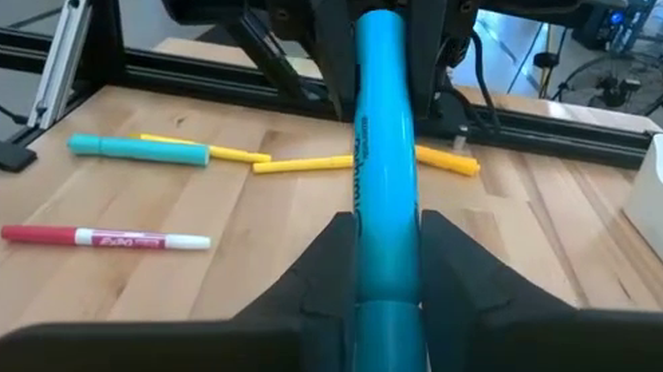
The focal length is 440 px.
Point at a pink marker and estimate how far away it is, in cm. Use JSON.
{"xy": [39, 234], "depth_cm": 29.0}
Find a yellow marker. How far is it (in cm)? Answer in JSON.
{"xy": [229, 154], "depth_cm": 40.5}
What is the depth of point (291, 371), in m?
0.04
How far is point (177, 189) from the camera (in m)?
0.36
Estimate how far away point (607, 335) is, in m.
0.04
